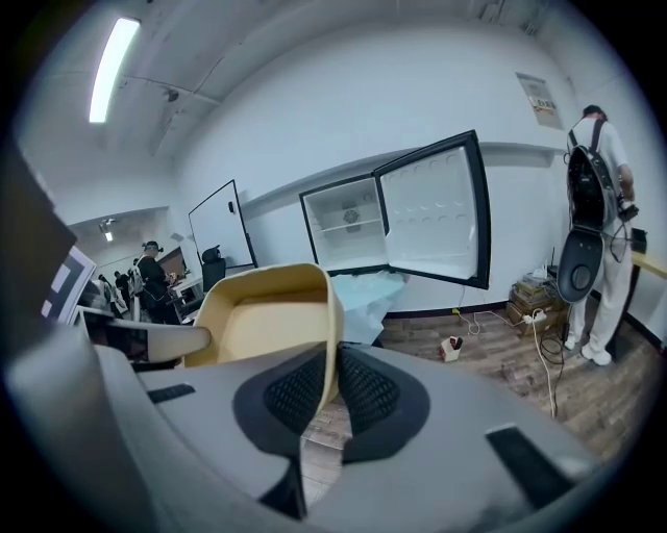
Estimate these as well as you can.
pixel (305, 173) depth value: 123 cm
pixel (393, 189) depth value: 57 cm
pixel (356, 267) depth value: 82 cm
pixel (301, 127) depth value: 111 cm
